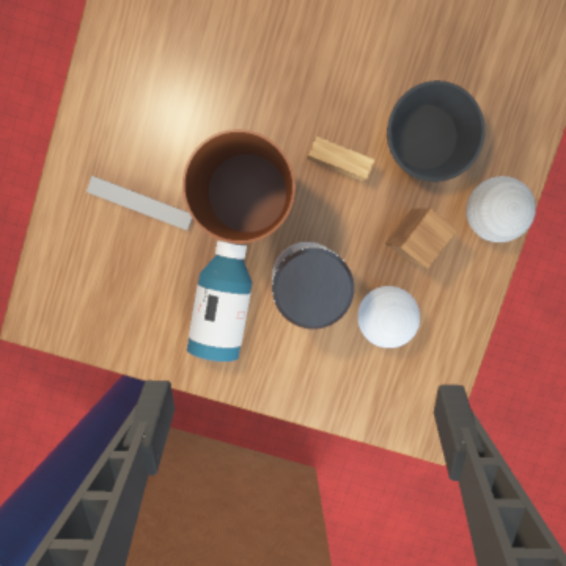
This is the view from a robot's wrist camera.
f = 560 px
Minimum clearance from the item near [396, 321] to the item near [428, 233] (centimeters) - 3 cm
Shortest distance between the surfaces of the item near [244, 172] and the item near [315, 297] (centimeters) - 3 cm
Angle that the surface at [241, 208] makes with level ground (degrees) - 0°
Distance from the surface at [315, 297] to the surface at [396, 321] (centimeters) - 10 cm
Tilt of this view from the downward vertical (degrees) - 7°
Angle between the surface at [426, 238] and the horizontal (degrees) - 0°
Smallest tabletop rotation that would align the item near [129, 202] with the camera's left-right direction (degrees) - 21°
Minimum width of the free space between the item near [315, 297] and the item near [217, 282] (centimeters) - 2 cm
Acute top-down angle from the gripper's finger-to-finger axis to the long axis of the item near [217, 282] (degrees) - 80°
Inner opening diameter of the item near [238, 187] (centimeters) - 8 cm
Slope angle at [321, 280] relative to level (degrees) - 0°
